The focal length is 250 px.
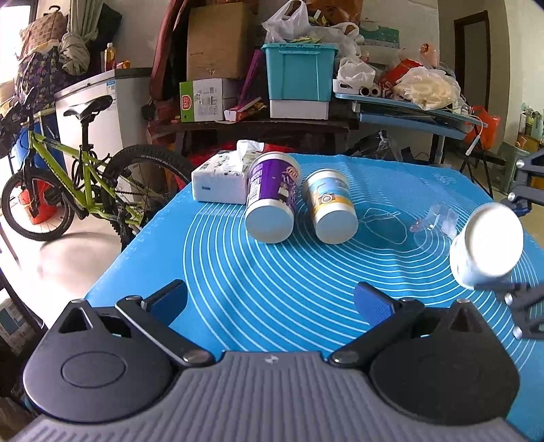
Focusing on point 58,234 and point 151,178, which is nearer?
point 151,178

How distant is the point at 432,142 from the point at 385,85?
1.898 feet

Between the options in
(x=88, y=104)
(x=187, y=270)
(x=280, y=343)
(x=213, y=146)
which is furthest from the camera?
(x=213, y=146)

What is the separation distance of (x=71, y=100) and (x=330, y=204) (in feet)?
4.978

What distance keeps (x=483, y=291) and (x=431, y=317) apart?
20.1cm

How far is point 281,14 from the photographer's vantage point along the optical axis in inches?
31.07

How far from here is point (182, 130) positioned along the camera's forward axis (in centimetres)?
110.3

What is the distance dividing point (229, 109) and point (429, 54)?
1.112 metres

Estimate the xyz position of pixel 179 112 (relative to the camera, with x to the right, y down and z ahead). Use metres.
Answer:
(-0.470, -0.557, 1.132)

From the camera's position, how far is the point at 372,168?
52.0cm

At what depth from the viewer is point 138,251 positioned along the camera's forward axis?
272 mm

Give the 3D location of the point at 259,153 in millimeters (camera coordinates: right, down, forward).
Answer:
(-20, -116, 409)

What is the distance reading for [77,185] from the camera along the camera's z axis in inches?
28.35

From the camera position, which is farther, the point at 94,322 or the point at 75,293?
the point at 75,293

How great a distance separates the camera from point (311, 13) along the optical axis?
785 mm

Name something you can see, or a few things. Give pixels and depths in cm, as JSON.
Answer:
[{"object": "orange-labelled tub", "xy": [329, 211], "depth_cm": 26.1}, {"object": "purple-labelled tub", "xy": [272, 201], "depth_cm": 26.5}, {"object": "blue mat", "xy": [237, 272], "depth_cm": 24.6}, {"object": "tissue pack", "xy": [221, 180], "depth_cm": 35.5}]

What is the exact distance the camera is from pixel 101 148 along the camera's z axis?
108.9cm

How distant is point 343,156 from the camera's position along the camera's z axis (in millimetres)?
579
